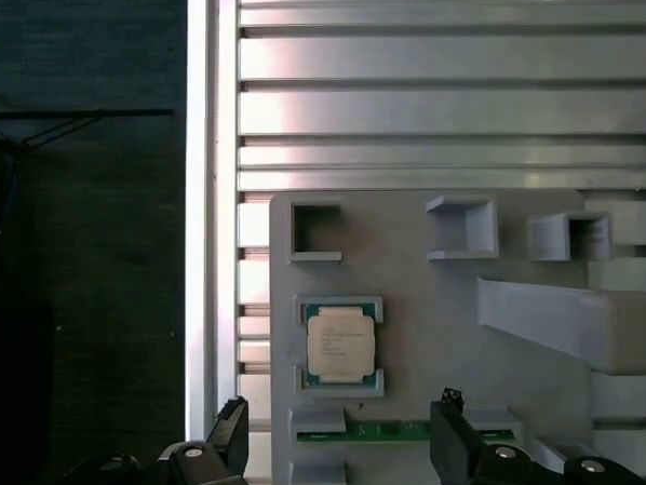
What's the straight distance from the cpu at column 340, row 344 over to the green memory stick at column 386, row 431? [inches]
2.5 in.
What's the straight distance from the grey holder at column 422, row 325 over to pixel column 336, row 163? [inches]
5.0 in.
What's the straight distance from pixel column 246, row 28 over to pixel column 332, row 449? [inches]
11.9 in.
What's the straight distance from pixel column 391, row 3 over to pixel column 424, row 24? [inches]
1.1 in.
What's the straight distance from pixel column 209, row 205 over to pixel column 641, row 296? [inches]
9.8 in.
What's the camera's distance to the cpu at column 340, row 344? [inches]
10.9 in.
